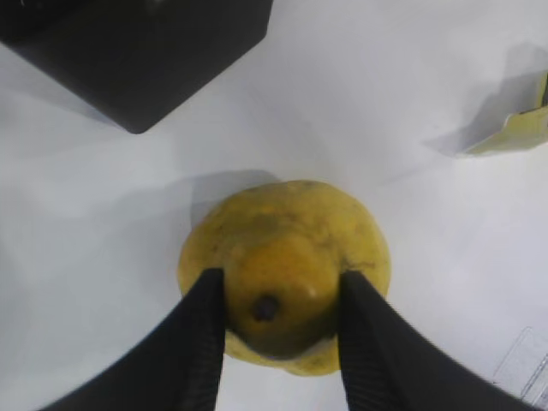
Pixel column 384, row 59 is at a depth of 0.185 metres.
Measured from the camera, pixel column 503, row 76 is 0.191 metres away.
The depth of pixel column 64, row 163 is 0.172 metres.
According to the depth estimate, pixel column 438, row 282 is 0.188 metres from the camera.
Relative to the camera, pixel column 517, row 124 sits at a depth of 0.185 metres.
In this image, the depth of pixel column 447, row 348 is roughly 0.188 metres.
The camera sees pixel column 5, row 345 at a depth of 0.169 metres.
